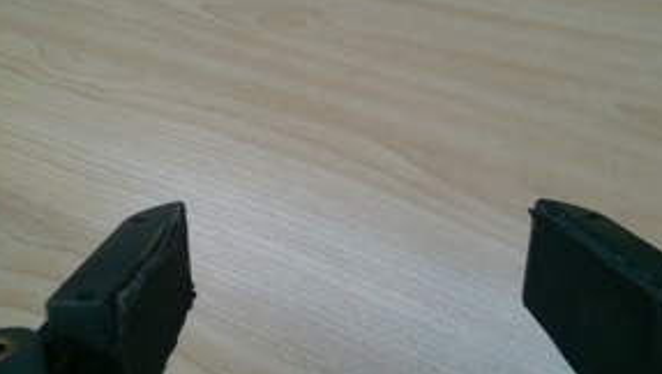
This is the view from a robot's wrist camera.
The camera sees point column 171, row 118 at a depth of 9.0 in.
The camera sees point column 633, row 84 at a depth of 8.5 in.
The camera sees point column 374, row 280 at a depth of 6.8 in.
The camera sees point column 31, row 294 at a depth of 7.1 in.
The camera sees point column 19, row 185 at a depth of 8.4 in.
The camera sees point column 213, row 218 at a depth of 7.6 in.
